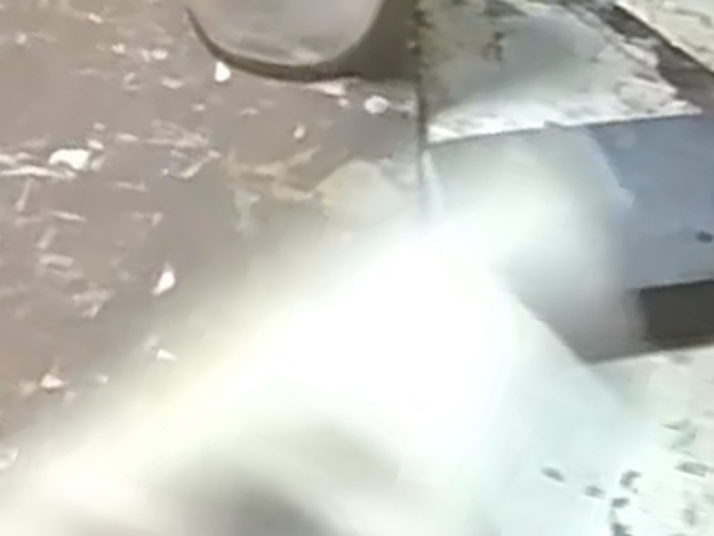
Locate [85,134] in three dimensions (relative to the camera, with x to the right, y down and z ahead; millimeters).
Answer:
(-85, -42, 455)

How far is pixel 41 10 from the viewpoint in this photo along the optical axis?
1.637 feet

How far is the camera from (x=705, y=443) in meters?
0.399

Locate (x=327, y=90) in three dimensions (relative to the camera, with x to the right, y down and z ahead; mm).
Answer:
(-9, -57, 469)

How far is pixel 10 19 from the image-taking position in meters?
0.495

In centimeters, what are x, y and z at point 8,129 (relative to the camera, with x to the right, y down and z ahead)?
(-10.9, -4.3, 45.7)

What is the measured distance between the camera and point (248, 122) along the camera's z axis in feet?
1.512

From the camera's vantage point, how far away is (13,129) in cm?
45.7

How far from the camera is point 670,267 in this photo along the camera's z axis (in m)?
0.413

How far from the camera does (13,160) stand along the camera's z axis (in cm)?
44.6

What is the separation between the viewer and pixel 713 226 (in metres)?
0.422

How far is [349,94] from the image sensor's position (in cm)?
46.9
